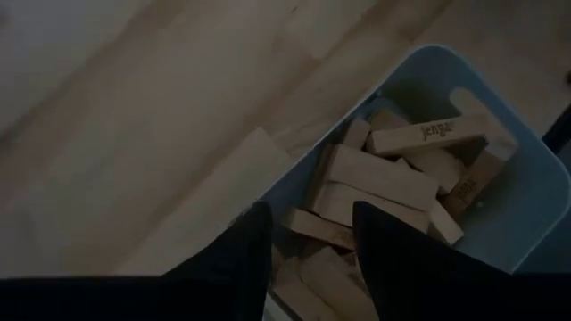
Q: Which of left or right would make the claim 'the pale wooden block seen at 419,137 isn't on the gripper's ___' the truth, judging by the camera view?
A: Left.
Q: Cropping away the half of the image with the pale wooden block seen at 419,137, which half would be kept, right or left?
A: Left.
